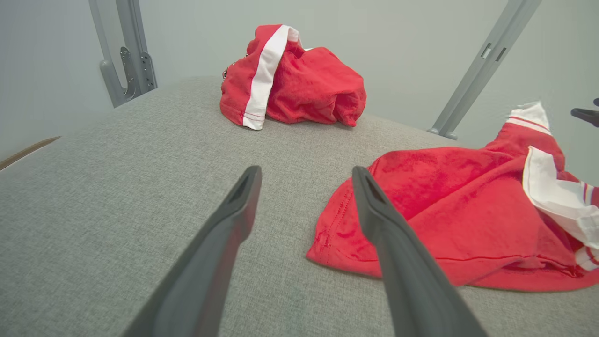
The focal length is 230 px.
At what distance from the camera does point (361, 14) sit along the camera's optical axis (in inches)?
22.24

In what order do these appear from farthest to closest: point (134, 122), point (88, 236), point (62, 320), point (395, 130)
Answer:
point (395, 130), point (134, 122), point (88, 236), point (62, 320)

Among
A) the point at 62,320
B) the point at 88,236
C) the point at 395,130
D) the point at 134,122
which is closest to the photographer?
the point at 62,320

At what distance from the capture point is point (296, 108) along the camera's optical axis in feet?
0.963

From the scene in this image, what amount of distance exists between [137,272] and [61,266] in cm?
5.0

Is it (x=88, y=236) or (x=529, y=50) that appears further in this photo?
(x=529, y=50)

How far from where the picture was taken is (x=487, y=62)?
597mm

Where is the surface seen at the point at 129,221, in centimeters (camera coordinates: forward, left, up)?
(17.0, 12.8, -4.6)

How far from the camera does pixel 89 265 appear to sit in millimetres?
144

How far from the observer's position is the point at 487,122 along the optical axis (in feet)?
2.321

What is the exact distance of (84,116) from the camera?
574 mm

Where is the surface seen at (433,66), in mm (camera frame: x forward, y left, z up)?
(618, -370, 261)

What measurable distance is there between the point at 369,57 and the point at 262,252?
621 millimetres

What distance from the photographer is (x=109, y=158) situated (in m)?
0.213

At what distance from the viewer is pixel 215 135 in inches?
10.33

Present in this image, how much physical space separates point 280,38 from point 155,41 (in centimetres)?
60.8

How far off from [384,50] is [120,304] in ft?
2.308

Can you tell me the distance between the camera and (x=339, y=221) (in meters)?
0.191

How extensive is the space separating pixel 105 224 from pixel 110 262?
0.032 metres

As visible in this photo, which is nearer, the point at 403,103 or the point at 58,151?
the point at 58,151

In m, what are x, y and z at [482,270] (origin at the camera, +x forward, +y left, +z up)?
(0.172, -0.143, -0.085)

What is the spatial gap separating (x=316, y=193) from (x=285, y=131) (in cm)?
10.5

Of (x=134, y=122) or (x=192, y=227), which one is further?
(x=134, y=122)
